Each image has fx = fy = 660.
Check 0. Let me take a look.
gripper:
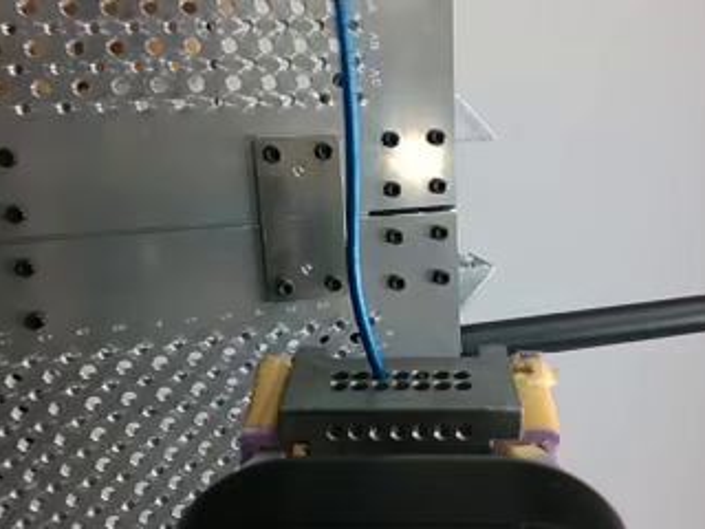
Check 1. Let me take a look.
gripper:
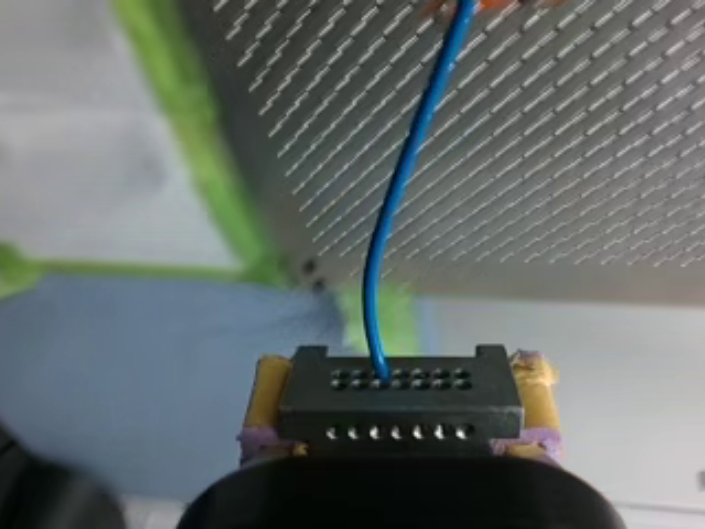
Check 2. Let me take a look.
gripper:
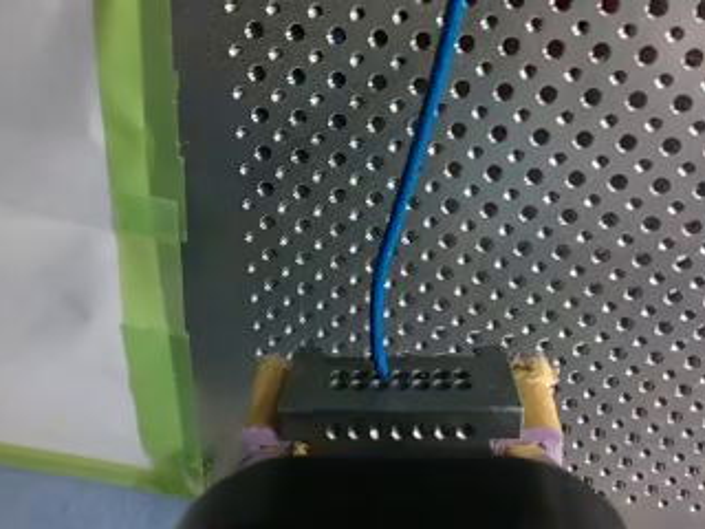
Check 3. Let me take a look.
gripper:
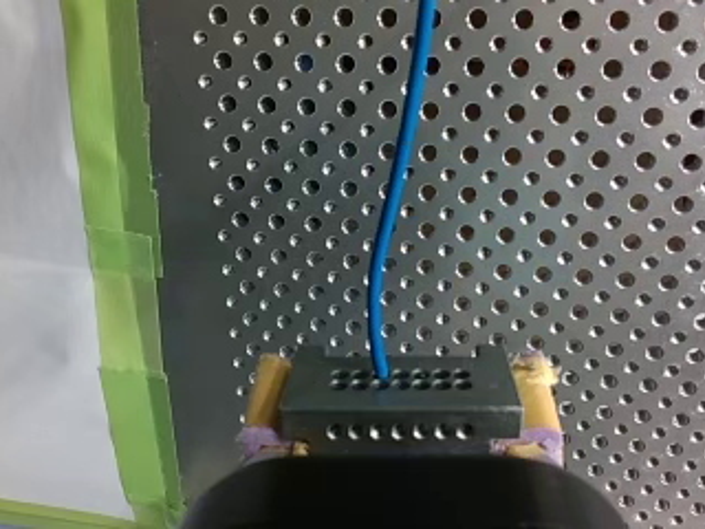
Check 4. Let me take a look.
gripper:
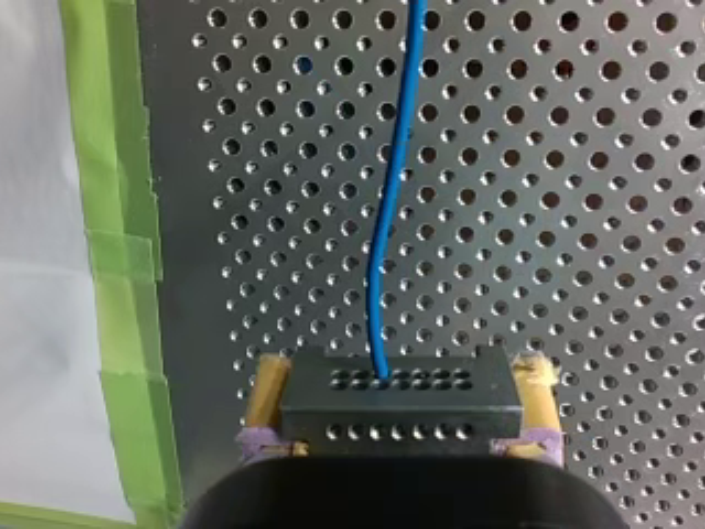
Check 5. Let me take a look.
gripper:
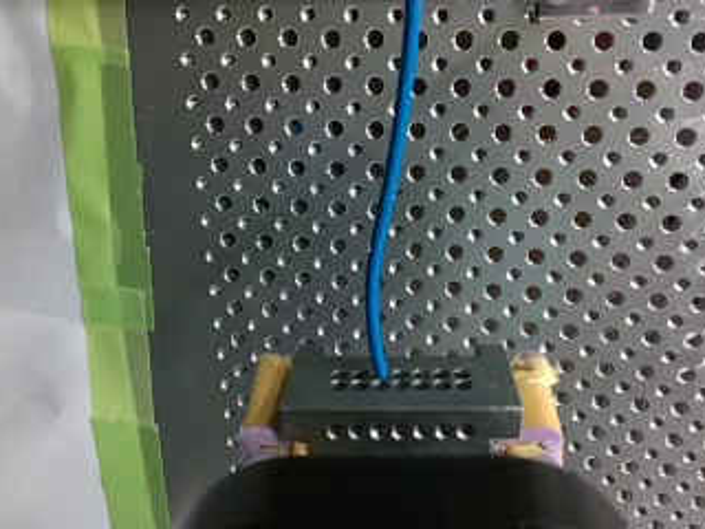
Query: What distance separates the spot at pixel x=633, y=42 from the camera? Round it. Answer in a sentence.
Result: From the viewpoint of this photo, the spot at pixel x=633, y=42 is 0.27 m away.
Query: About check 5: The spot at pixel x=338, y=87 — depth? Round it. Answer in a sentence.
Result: From where the picture was taken, the spot at pixel x=338, y=87 is about 0.31 m away.
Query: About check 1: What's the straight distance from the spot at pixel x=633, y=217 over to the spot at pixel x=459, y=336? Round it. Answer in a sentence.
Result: The Euclidean distance from the spot at pixel x=633, y=217 to the spot at pixel x=459, y=336 measures 0.23 m.
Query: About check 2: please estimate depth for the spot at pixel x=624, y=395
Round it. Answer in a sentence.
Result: The distance between the lens and the spot at pixel x=624, y=395 is 0.38 m.
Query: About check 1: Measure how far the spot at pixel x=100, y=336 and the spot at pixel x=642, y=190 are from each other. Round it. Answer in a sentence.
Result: Measured in 3D, the distance from the spot at pixel x=100, y=336 to the spot at pixel x=642, y=190 is 0.61 m.
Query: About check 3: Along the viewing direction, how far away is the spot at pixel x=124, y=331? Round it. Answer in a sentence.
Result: The spot at pixel x=124, y=331 sits 0.39 m from the camera.
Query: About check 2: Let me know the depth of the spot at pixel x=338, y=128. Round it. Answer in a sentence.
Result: The spot at pixel x=338, y=128 is at a depth of 0.33 m.
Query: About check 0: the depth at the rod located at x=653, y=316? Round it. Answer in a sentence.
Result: The camera sees the rod located at x=653, y=316 at a depth of 0.51 m.
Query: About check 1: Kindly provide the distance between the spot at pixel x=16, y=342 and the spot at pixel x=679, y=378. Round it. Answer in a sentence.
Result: The spot at pixel x=679, y=378 lies at a distance from the spot at pixel x=16, y=342 of about 0.77 m.
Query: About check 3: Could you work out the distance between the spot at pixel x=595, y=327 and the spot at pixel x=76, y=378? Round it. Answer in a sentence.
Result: The Euclidean distance from the spot at pixel x=595, y=327 to the spot at pixel x=76, y=378 measures 0.30 m.
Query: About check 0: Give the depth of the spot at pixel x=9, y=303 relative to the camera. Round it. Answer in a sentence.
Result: Along the camera's viewing axis, the spot at pixel x=9, y=303 is 0.39 m out.
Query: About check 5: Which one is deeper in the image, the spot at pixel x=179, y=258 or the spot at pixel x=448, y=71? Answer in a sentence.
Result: From the camera's viewpoint, the farther of the spot at pixel x=448, y=71 and the spot at pixel x=179, y=258 is the spot at pixel x=179, y=258.
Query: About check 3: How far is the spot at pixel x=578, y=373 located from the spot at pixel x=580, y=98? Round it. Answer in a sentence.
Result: In the real scene, the spot at pixel x=578, y=373 and the spot at pixel x=580, y=98 are separated by 0.15 m, point to point.
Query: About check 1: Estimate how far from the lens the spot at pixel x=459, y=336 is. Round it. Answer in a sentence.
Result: Relative to the camera, the spot at pixel x=459, y=336 sits at a depth of 0.66 m.
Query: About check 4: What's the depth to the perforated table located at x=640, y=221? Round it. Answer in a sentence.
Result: The depth of the perforated table located at x=640, y=221 is 0.31 m.
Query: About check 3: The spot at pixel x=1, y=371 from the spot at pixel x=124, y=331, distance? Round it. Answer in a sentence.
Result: Measured in 3D, the distance from the spot at pixel x=1, y=371 to the spot at pixel x=124, y=331 is 0.09 m.
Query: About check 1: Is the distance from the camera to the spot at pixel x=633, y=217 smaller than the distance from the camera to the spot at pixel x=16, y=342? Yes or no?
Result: Yes
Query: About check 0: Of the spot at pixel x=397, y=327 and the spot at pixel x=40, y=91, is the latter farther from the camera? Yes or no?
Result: No
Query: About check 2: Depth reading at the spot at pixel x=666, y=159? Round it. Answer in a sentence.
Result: The z-distance from the camera to the spot at pixel x=666, y=159 is 0.31 m.
